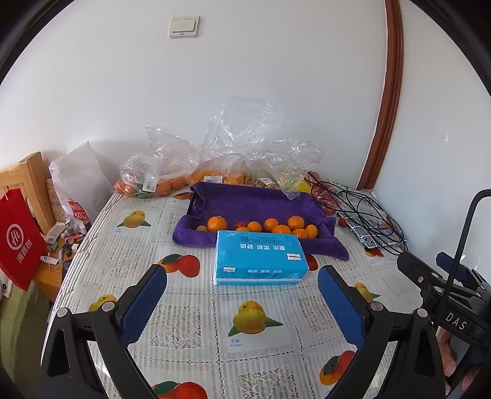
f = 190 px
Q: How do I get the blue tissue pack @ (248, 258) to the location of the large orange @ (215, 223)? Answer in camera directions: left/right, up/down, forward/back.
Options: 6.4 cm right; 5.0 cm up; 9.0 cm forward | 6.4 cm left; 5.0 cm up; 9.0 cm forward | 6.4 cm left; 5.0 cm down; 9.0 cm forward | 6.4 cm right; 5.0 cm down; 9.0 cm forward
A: 6.4 cm left; 5.0 cm up; 9.0 cm forward
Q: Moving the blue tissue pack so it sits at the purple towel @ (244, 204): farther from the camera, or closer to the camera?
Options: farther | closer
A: farther
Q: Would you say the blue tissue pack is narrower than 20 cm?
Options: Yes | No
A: Yes
